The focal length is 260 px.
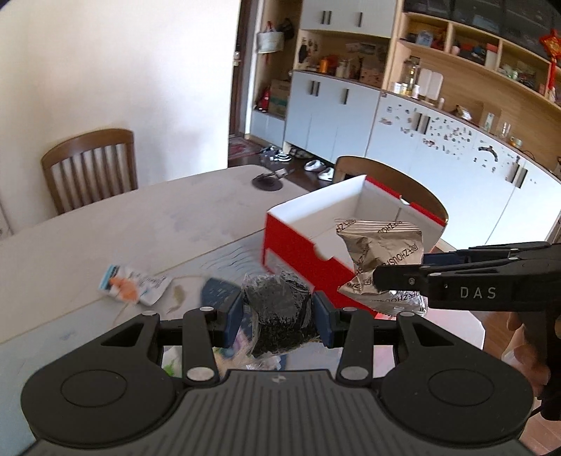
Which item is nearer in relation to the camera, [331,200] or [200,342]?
[200,342]

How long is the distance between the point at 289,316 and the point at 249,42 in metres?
3.273

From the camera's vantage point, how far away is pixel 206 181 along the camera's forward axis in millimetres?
655

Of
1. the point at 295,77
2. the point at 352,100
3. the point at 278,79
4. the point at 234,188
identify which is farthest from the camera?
the point at 278,79

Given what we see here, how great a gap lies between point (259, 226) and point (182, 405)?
48.9cm

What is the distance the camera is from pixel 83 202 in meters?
0.984

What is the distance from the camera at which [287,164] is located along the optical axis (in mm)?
2719

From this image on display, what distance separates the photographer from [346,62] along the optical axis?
2.120 m

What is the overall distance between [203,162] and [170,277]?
1.143 metres

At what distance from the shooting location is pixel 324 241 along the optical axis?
50.9cm

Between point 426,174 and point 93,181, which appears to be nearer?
point 93,181

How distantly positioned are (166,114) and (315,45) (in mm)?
2031

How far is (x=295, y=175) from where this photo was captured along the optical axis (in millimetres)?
2538

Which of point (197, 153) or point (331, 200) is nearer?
point (331, 200)

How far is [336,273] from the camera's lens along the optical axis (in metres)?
0.317

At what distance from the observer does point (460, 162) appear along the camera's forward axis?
4.844 ft

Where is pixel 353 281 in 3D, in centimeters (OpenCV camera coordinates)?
(6.5, 4.0, 21.6)

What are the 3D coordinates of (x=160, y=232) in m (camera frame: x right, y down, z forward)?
(-0.227, -0.004, 0.476)

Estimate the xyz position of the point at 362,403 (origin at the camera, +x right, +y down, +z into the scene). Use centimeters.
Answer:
(1.9, 3.8, 4.8)

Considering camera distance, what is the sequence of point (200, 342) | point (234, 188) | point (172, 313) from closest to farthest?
point (200, 342), point (172, 313), point (234, 188)

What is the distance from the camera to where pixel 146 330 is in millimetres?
78

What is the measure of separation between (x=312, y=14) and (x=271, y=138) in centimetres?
151.1

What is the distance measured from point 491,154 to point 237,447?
199.3cm
